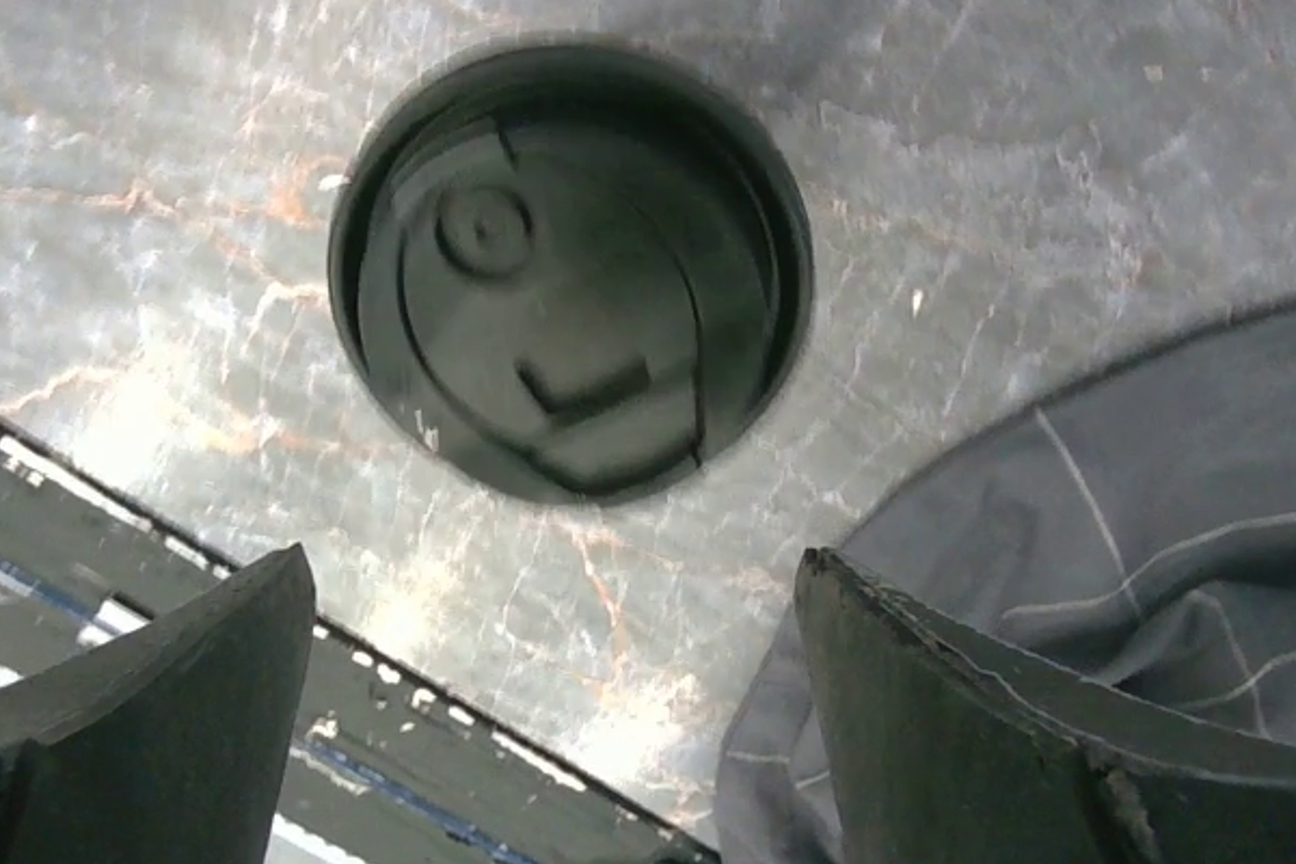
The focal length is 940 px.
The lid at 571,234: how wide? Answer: About 3.1 inches, judging by the image.
